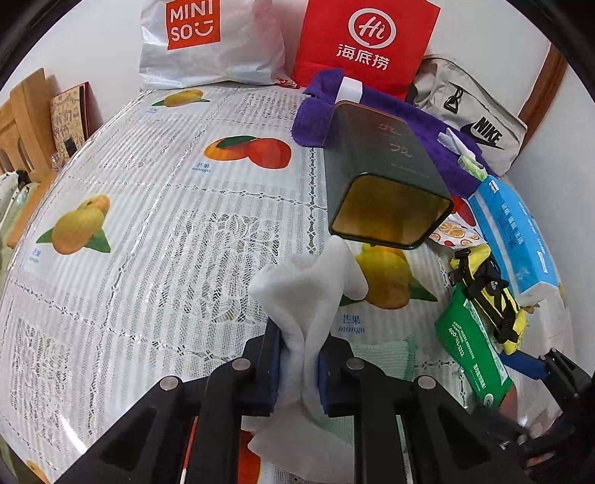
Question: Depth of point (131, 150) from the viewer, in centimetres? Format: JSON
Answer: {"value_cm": 18.8}

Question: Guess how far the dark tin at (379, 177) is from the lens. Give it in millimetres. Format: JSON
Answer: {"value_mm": 125}

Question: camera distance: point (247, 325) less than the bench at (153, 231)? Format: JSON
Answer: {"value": true}

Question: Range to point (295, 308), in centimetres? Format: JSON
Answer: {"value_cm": 9.5}

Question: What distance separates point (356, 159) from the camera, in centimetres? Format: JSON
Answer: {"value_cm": 13.2}

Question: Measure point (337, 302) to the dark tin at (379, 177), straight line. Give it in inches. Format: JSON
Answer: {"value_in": 2.9}

